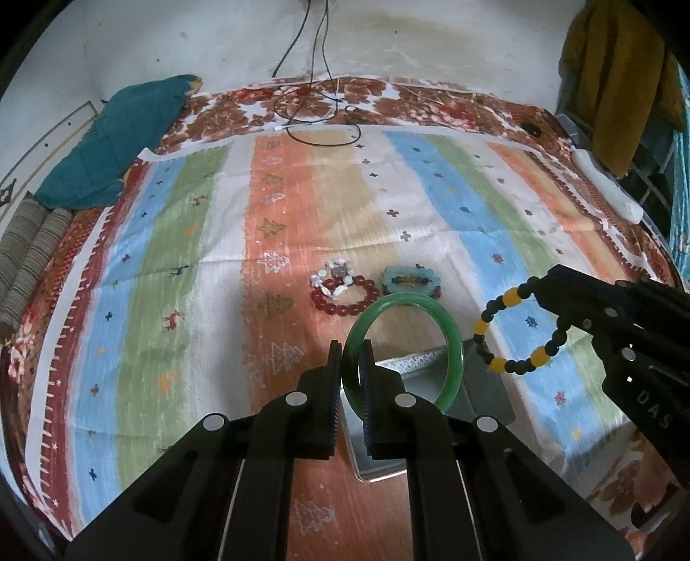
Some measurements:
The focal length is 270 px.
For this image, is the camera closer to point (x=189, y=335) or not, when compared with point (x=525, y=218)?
Yes.
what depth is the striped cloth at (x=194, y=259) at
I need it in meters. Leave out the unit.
0.329
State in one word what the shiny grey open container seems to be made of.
Metal
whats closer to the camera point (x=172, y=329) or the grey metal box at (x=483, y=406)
grey metal box at (x=483, y=406)
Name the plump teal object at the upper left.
A pillow.
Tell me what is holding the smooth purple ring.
The ring is green, held by black gripper fingers.
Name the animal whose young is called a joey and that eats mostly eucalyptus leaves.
The koala.
